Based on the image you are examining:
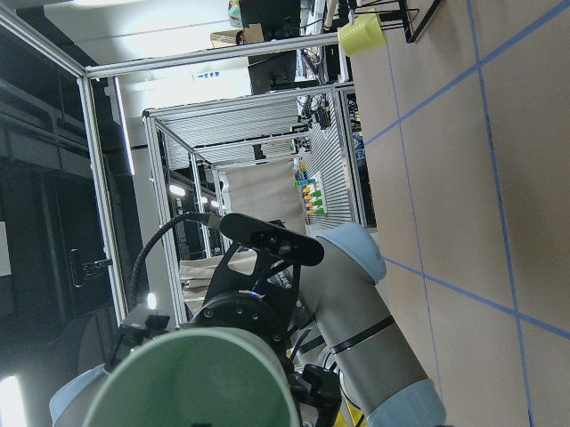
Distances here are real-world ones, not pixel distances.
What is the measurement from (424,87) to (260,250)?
0.677 m

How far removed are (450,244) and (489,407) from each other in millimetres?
328

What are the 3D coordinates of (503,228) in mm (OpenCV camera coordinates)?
(347, 26, 651)

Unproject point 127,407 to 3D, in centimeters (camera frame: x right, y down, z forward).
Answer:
(-7.7, 9.6, 20.0)

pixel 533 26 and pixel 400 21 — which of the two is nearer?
pixel 533 26

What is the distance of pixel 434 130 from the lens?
0.851m

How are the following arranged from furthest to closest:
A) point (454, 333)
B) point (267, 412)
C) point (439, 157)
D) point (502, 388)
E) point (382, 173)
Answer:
point (382, 173) > point (454, 333) > point (439, 157) > point (502, 388) > point (267, 412)

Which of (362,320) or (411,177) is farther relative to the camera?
(411,177)

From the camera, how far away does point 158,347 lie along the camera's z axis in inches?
8.24

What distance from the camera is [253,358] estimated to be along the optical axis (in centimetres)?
24.5

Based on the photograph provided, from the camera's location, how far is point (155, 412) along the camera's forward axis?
220mm

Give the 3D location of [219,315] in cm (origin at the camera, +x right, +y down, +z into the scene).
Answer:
(-5.2, 8.2, 32.4)

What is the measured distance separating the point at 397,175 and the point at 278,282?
844mm

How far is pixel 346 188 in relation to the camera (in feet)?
6.867

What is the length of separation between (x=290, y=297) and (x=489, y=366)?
2.008ft

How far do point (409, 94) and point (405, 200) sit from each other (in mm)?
287

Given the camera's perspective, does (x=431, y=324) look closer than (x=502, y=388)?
No

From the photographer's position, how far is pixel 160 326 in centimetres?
25.9

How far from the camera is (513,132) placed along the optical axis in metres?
0.587

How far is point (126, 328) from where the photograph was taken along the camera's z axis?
0.777ft

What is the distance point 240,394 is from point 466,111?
63.8 cm

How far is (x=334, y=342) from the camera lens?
1.397 feet

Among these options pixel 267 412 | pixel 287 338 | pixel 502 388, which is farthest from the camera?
pixel 502 388
